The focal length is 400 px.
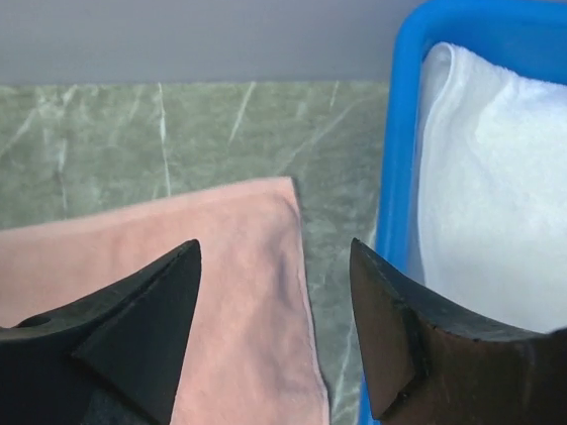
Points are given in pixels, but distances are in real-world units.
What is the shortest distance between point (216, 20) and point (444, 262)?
0.789 ft

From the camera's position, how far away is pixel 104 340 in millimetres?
74

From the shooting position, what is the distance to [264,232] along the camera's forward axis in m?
0.357

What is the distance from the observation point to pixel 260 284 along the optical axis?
0.350m

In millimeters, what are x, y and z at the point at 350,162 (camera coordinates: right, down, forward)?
(61, -47, 364)

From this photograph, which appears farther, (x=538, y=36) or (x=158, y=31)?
(x=158, y=31)

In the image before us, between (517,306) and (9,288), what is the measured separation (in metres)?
0.414

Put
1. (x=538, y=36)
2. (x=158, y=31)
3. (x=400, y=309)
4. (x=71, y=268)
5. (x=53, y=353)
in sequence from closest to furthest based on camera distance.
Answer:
(x=53, y=353) → (x=400, y=309) → (x=538, y=36) → (x=158, y=31) → (x=71, y=268)

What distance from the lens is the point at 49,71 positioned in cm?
36.9

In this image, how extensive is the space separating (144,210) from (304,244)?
0.151 meters

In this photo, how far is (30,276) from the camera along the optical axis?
0.360 metres

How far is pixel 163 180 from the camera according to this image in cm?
36.9

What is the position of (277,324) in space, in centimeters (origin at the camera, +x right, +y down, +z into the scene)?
(-0.5, 9.6, 34.4)

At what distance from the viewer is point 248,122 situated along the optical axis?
37.5 centimetres

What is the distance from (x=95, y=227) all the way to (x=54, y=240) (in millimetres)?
40

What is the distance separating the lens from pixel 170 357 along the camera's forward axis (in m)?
0.113

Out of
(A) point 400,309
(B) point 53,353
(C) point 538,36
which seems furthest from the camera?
(C) point 538,36

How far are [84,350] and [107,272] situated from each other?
31.8cm

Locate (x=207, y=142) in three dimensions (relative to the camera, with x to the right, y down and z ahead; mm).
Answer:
(-71, -66, 373)

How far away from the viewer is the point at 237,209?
1.185 ft

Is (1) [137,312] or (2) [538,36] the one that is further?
(2) [538,36]

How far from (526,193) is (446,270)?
3.16 inches

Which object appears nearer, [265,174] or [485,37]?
[485,37]
